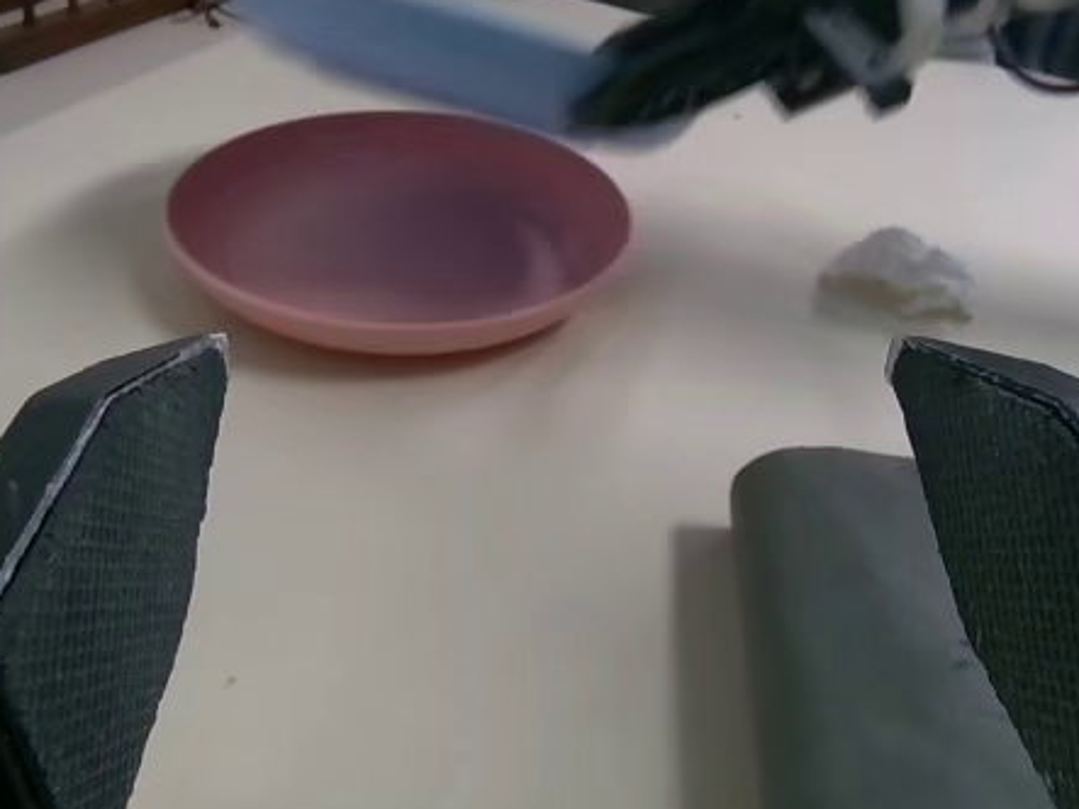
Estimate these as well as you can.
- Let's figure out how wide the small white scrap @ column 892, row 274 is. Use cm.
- I'd put it at 3.3 centimeters.
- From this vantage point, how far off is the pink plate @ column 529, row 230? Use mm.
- About 420 millimeters from the camera.
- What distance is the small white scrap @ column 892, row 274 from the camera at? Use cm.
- Roughly 38.6 centimeters from the viewpoint.
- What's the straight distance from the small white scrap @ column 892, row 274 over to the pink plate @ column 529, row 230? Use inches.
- About 5.9 inches apart.
